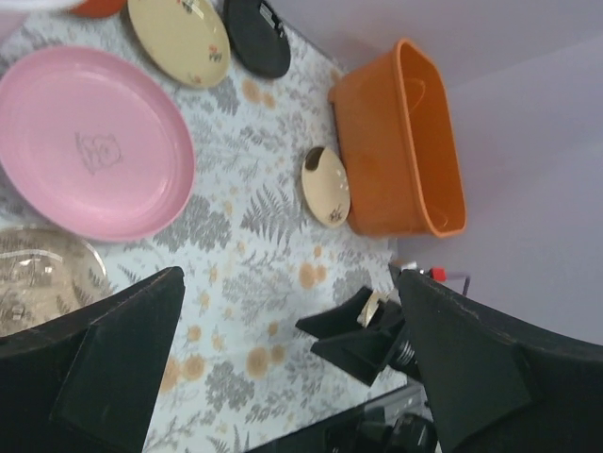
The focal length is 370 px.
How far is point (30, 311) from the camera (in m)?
0.322
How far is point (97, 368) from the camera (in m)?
0.086
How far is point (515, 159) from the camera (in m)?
0.816
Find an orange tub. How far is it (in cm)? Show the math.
Position in the image: (392, 115)
Endpoints: (381, 56), (410, 234)
Apparent size = √((410 - 381)² + (234 - 56)²) = 180 px
True size ≈ 33.3 cm
Depth = focal length · true size / apparent size = 370 · 33.3 / 180 = 68.4 cm
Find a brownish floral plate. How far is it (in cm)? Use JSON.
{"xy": [53, 274], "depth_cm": 33.9}
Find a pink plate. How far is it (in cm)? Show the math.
Position in the image: (97, 151)
Endpoints: (97, 50), (97, 239)
Apparent size = 239 - 50 = 189 px
True size ≈ 19.6 cm
Depth = focal length · true size / apparent size = 370 · 19.6 / 189 = 38.4 cm
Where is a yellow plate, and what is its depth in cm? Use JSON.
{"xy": [183, 35], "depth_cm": 49.2}
